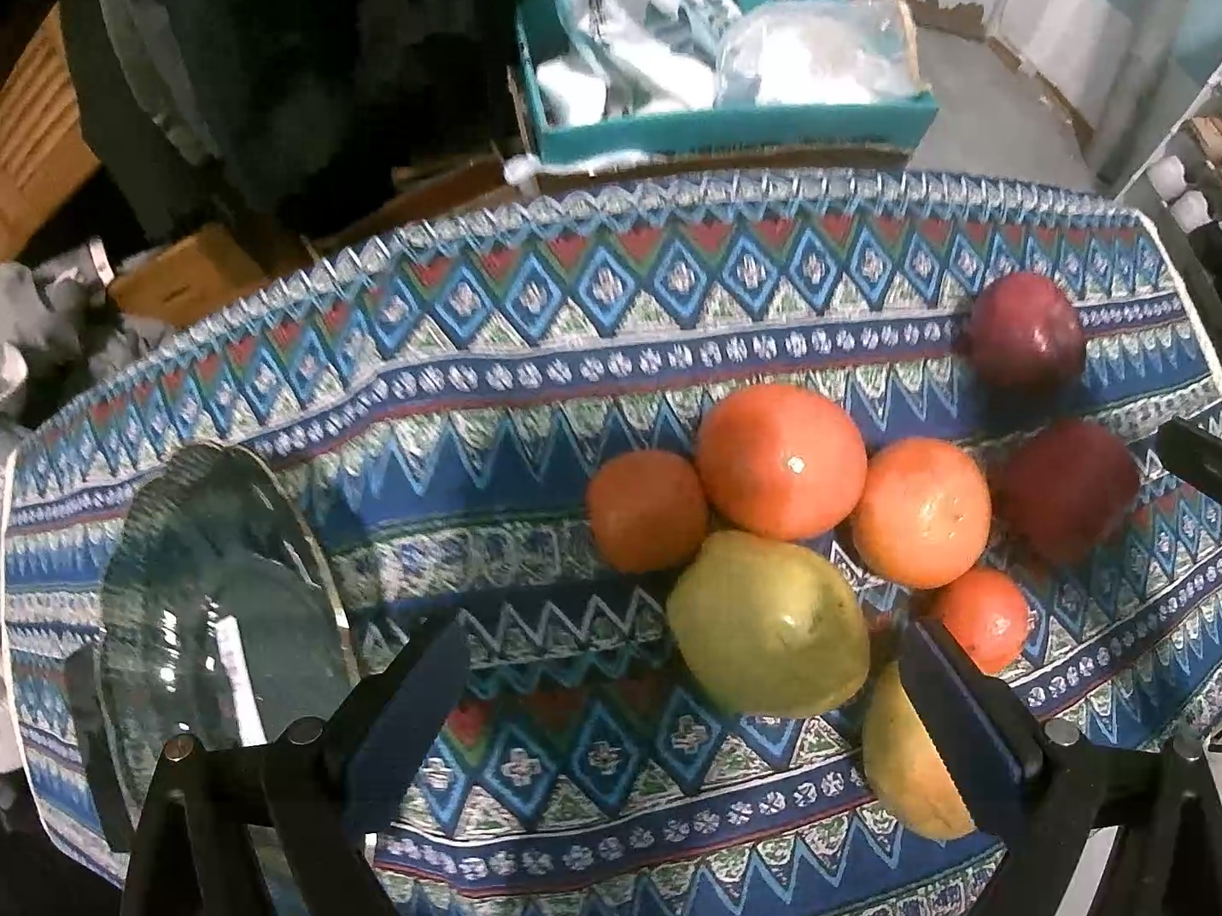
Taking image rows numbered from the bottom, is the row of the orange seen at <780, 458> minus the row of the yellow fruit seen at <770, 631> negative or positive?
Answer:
Positive
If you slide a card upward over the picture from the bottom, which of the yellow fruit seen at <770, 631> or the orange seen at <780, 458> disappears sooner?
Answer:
The yellow fruit
